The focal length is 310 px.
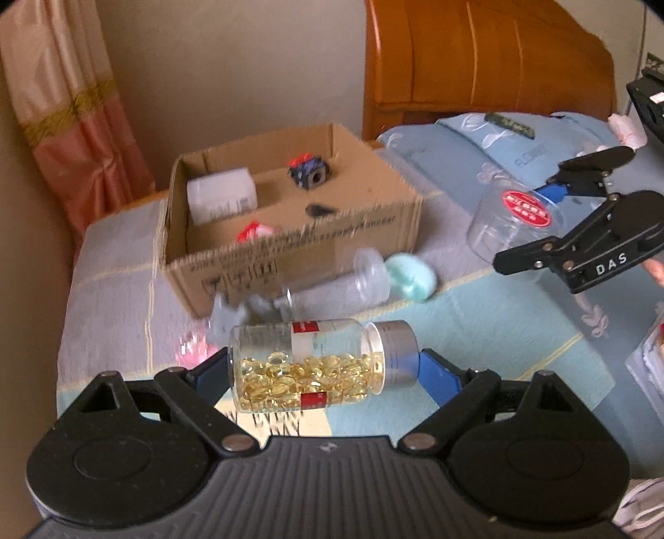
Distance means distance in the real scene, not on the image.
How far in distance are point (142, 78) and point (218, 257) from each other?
2.641ft

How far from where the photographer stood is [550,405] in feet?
0.230

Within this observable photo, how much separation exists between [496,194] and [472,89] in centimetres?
89.7

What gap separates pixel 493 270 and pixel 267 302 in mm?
258

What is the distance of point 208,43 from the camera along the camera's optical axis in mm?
634

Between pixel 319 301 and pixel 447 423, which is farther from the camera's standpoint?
pixel 319 301

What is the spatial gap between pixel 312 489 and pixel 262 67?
0.987 metres

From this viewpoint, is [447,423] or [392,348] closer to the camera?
[447,423]

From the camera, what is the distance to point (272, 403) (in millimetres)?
120

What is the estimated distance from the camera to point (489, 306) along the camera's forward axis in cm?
29.5

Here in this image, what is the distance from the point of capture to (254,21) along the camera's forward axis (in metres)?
0.631

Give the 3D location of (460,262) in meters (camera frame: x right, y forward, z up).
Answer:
(0.154, 0.338, 0.019)

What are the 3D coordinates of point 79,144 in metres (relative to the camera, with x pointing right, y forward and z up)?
(-0.507, 0.430, 0.274)

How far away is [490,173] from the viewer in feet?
2.233

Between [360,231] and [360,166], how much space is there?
164 mm

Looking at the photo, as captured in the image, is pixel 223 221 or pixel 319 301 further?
pixel 223 221

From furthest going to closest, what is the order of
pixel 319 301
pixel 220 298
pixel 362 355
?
1. pixel 319 301
2. pixel 220 298
3. pixel 362 355

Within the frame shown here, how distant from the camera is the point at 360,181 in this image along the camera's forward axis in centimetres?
41.8

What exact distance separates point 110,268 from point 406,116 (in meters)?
0.857

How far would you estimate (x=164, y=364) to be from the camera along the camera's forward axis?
10.06 inches

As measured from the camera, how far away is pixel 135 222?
391 millimetres

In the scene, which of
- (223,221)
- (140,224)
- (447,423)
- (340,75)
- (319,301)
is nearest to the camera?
(447,423)

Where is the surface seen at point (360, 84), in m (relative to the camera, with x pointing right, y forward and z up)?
(0.106, 0.888, 0.651)
